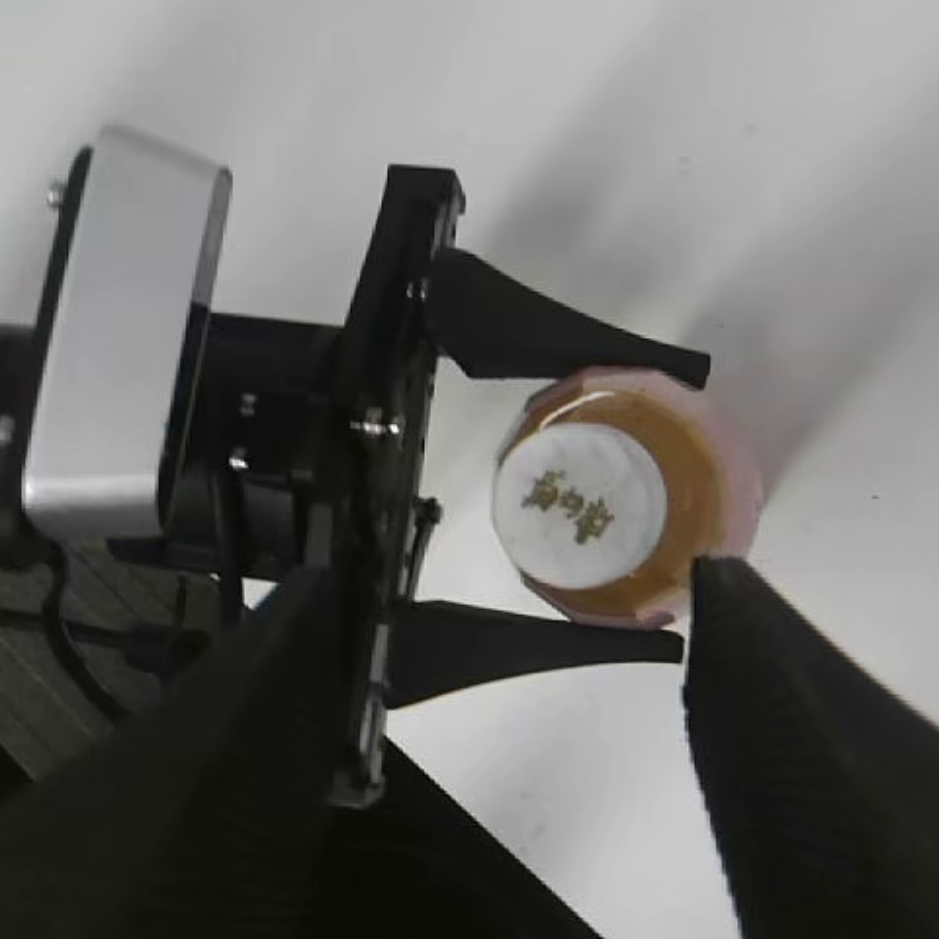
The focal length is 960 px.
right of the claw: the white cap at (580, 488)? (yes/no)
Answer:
Yes
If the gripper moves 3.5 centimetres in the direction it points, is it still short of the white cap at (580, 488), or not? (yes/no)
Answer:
Yes
